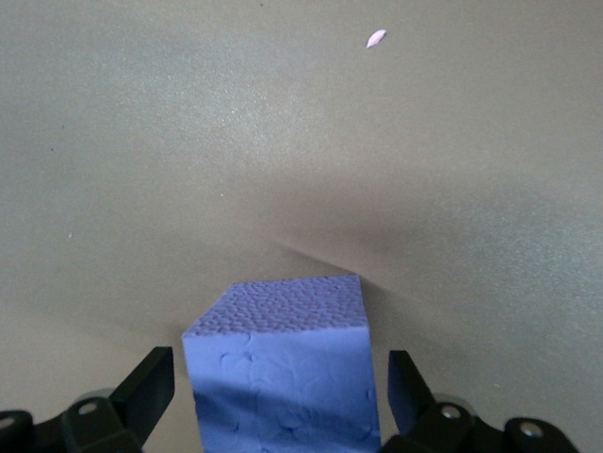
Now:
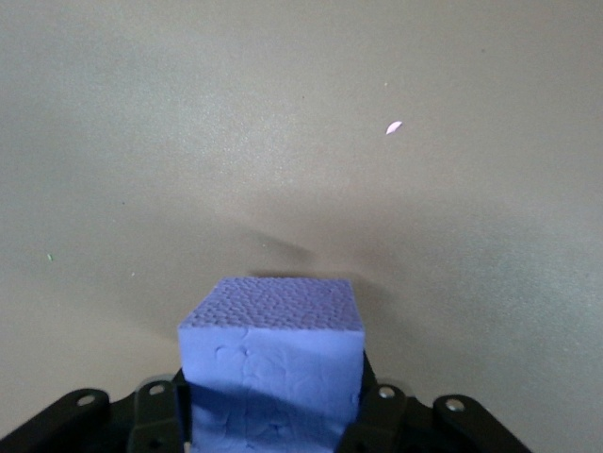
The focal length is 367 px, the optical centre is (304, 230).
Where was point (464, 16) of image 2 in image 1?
out of view
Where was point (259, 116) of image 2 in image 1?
[208, 32]
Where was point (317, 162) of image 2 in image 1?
[281, 88]
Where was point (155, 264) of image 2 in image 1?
[96, 222]
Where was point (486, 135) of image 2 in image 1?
[494, 43]
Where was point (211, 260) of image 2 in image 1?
[160, 216]
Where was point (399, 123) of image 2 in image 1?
[383, 31]
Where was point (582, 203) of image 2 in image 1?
out of view
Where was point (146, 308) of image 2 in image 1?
[89, 275]
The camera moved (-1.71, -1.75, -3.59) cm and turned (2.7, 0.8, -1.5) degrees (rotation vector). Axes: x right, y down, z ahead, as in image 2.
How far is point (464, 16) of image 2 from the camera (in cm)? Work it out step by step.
In image 1: out of view, so can't triangulate
Estimated depth ≈ 18.1 cm
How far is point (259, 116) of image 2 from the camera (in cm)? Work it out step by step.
In image 1: (208, 32)
Lens distortion: small
With the camera's turn undone = (208, 32) rotated by (-2.7, -0.8, 1.5) degrees = (210, 51)
Parallax in y = 51 − 116 = -65 px
Pixels from centre = 51 − 230 = -179 px
Depth = (focal length × move down − pixels from centre × move ahead) ÷ parallax = (367 × (-1.75) − (-179) × (-3.59)) ÷ (-65) = (-642.25 − 642.61) ÷ (-65) = -1284.86 ÷ (-65) = 19.8 cm
